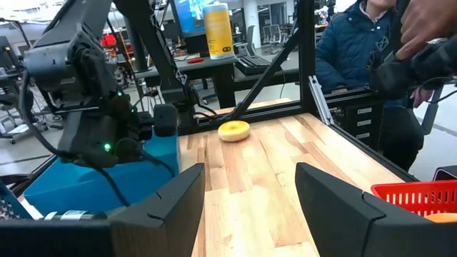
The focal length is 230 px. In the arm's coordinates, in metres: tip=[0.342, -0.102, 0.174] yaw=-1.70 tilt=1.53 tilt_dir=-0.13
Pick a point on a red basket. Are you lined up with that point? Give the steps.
Red basket: at (427, 198)
Where the gripper would land, going straight down: below the picture
Error right in the picture ≈ 0.203 m
Error up in the picture ≈ 0.126 m
Picture right, in the arm's axes = (cos(yaw), sin(yaw)) = (cos(-1.70), sin(-1.70)) = (-0.129, -0.992)
Picture up, in the arm's axes = (-sin(yaw), cos(yaw)) = (0.992, -0.129)
Move = error right × picture right + error up × picture up = 0.203 × (-0.129, -0.992) + 0.126 × (0.992, -0.129) = (0.099, -0.218) m
New position = tip + move = (0.342, -0.102) + (0.099, -0.218) = (0.441, -0.320) m
Distance to move = √(0.099² + (-0.218)²) = 0.239 m
Lined up (within 0.02 m)? 0.239 ≥ 0.02, so no
